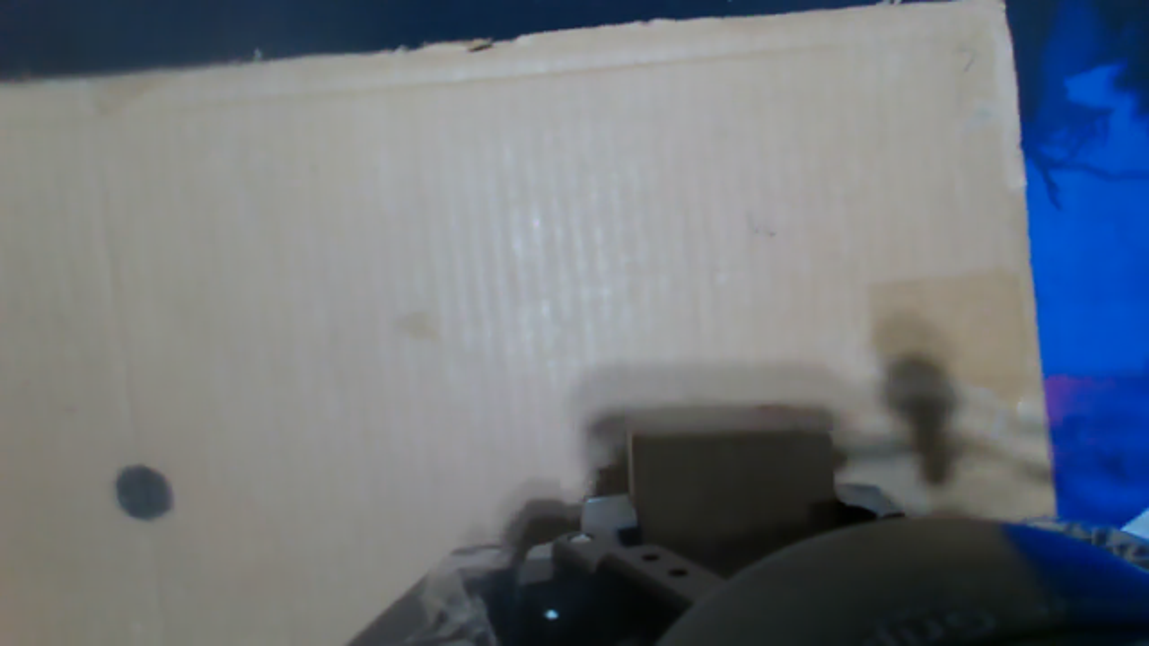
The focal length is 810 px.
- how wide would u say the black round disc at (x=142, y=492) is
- 0.021 m.
